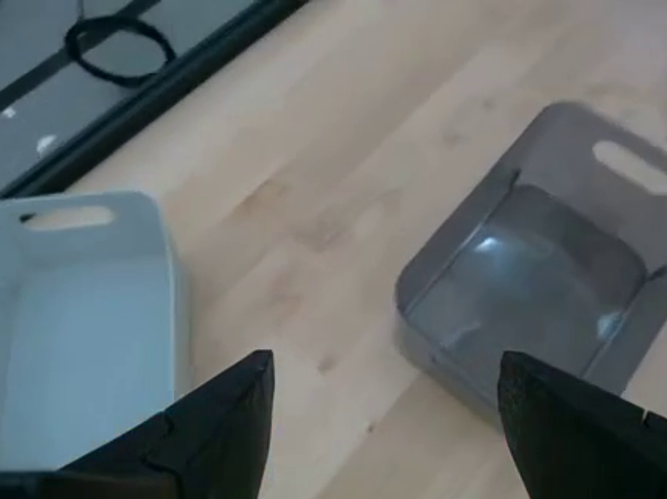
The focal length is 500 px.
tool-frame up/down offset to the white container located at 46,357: 11.0cm down
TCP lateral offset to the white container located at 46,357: 21.0cm left
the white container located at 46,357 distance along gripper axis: 20.2cm
